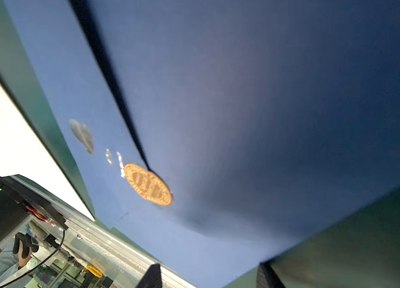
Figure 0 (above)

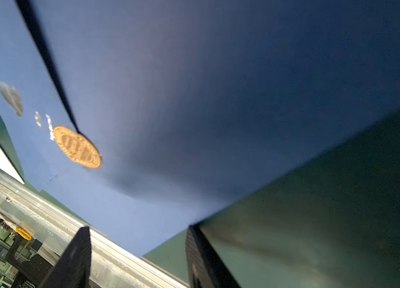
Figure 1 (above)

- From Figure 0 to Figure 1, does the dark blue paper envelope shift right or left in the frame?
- left
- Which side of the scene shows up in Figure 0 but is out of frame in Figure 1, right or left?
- left
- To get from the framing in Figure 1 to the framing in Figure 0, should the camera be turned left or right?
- left
